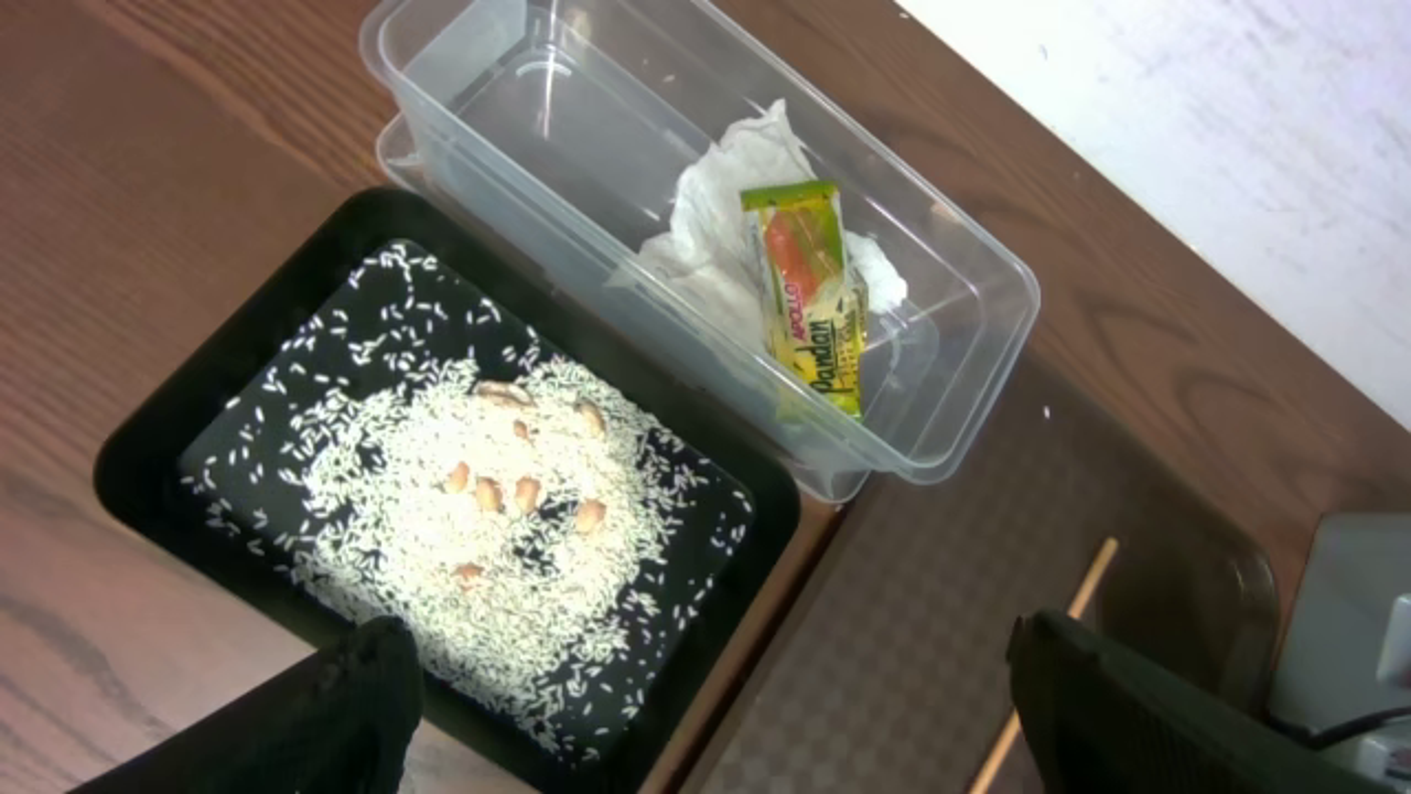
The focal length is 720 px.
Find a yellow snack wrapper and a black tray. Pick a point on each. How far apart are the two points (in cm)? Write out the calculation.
Yellow snack wrapper: at (816, 290), depth ≈ 39.5 cm
Black tray: at (179, 426), depth ≈ 32.8 cm
Offset across the image ≈ 31.3 cm
Depth offset = 39.5 - 32.8 = 6.7 cm
Distance = √(offset across the image² + depth offset²) = √(31.3² + 6.7²) = 32.0 cm
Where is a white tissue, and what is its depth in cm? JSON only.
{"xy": [697, 256], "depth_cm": 40.4}
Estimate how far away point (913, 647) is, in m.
0.415
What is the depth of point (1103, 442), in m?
0.483
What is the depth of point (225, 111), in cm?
37.1
